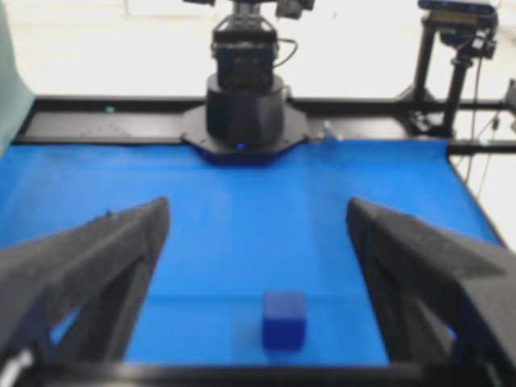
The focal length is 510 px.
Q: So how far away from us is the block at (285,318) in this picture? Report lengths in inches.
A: Approximately 18.0 inches.
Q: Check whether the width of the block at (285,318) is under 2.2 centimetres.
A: No.
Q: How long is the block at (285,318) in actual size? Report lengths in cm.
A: Around 5.4 centimetres, longest side.
